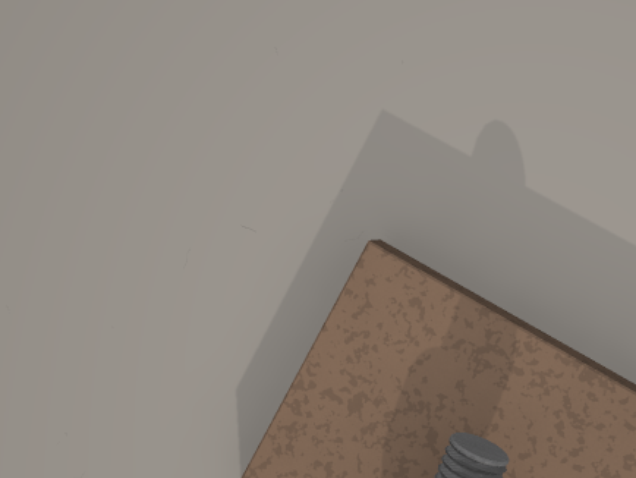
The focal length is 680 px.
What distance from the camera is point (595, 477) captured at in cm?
20.5

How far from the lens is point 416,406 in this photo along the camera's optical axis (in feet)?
0.728

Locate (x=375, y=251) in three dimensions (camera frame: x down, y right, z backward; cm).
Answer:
(0.4, 2.0, -22.5)

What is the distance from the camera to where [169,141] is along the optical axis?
26.9 centimetres

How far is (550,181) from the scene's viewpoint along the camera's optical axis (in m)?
0.228

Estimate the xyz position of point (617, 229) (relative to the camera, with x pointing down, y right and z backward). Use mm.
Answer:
(-3, 102, -222)

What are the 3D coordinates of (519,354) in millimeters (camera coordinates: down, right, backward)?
(37, 65, -212)

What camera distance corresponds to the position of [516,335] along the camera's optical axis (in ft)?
0.695

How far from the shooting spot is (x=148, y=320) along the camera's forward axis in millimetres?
273

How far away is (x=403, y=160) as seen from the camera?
243 millimetres

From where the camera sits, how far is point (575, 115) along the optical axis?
0.225m

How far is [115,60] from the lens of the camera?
10.81 inches
